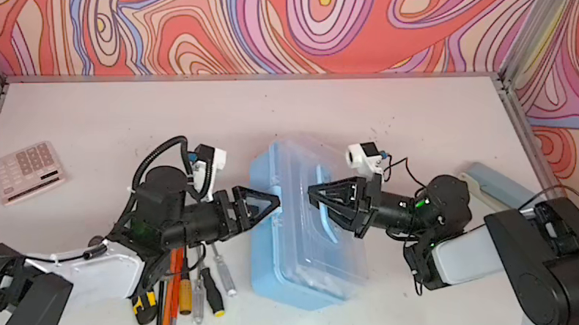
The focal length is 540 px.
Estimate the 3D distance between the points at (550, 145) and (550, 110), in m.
0.075
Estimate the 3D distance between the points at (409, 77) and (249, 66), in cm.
38.0
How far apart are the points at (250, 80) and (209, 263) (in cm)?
48.5
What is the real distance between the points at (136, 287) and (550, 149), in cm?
93.4
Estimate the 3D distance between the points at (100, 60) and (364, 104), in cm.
61.1
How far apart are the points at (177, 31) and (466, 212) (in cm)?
71.5
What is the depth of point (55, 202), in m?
1.003
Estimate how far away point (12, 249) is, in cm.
51.8
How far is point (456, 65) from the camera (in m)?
1.276
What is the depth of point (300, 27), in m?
1.186
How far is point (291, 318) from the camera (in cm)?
87.6
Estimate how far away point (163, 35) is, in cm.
119.8
